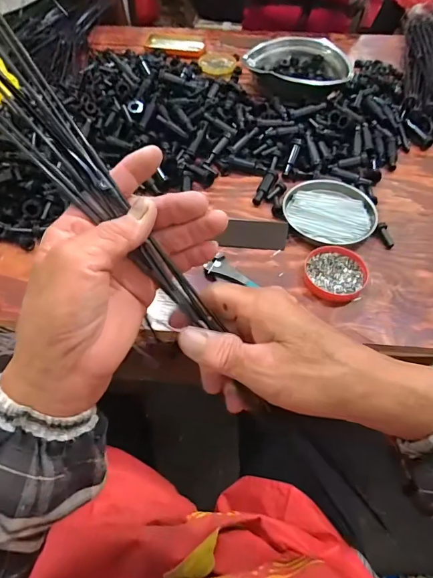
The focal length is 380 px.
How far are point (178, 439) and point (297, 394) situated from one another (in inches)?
25.21

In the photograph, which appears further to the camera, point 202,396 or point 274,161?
point 202,396

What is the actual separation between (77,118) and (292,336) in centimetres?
58.5

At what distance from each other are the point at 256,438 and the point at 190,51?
860 millimetres

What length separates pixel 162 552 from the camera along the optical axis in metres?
0.34

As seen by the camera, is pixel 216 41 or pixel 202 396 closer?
pixel 202 396

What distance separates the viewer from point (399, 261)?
1.755 feet

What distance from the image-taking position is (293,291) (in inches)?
19.18

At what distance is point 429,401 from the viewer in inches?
7.89

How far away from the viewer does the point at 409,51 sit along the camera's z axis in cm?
90.7

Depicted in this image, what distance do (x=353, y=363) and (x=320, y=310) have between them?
27.8cm

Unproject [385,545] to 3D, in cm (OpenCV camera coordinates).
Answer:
(44.5, 67.3, 99.3)

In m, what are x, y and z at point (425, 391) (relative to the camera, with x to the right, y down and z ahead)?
(0.110, 0.054, 0.199)

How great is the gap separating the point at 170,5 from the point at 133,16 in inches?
10.41

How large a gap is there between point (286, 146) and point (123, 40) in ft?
2.10

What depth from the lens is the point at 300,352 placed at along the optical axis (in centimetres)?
20.2

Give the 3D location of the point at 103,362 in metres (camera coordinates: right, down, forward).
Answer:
(-0.065, 0.043, 0.218)

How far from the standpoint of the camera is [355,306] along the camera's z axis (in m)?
0.48

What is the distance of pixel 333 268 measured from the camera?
1.676 ft

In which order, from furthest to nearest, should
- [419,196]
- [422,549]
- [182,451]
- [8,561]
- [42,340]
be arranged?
1. [422,549]
2. [182,451]
3. [419,196]
4. [8,561]
5. [42,340]

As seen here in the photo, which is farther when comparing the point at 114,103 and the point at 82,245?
the point at 114,103

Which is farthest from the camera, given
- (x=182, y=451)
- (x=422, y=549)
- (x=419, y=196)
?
(x=422, y=549)

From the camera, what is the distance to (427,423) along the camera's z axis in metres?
0.20
